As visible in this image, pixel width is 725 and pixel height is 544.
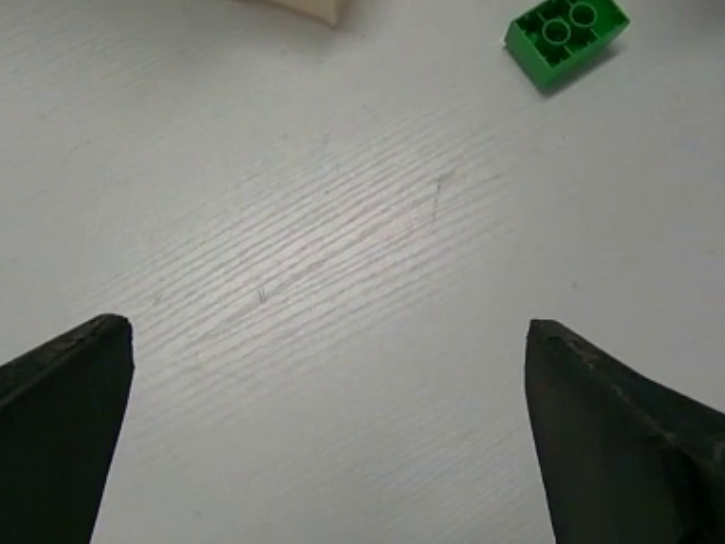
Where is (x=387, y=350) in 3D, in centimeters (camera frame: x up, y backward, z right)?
(-3.6, -34.1, 1.1)

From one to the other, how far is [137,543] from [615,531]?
0.273 metres

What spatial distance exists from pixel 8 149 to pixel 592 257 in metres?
0.284

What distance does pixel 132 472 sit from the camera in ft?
1.078

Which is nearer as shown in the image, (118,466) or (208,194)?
(118,466)

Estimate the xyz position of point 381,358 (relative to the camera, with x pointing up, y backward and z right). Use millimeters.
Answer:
(-39, -340, 9)

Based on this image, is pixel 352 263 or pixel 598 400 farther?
pixel 352 263

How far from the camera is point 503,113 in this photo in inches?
14.32

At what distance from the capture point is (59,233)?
349mm

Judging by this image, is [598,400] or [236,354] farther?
[236,354]

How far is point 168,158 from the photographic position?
0.357 m

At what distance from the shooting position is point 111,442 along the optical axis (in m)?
0.141

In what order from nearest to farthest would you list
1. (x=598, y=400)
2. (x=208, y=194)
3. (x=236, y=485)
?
(x=598, y=400), (x=236, y=485), (x=208, y=194)

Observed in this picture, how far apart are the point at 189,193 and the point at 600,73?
0.210 meters

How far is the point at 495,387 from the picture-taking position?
338 mm

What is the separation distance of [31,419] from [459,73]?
0.303 metres

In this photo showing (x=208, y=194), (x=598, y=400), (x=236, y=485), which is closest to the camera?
(x=598, y=400)

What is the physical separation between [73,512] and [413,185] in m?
0.258

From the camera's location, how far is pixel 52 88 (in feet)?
1.191

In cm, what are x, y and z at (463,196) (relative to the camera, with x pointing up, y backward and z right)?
(3.6, -35.5, 4.8)

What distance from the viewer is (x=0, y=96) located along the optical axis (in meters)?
0.362

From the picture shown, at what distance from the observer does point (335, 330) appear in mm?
342

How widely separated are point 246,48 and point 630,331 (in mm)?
229
